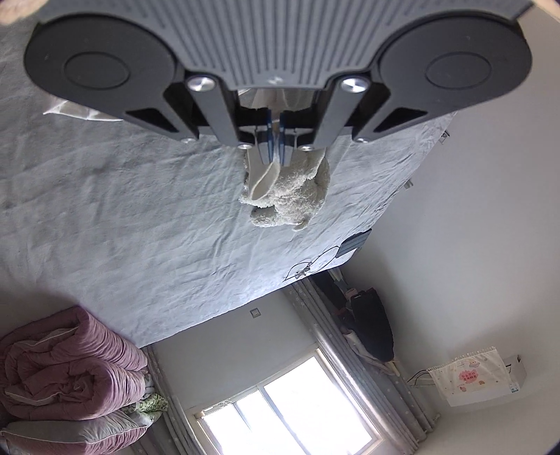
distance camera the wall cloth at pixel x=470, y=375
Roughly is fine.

144 cm

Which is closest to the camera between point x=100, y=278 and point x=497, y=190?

point x=100, y=278

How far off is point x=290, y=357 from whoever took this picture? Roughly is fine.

223 cm

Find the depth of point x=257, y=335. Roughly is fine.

227 cm

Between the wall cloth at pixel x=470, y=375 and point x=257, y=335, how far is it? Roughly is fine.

199 cm

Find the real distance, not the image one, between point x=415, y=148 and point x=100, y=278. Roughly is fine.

121 cm

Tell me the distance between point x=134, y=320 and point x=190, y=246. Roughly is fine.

45 cm

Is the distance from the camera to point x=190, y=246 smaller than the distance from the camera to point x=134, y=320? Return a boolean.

true

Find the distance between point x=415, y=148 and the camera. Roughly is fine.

97 cm

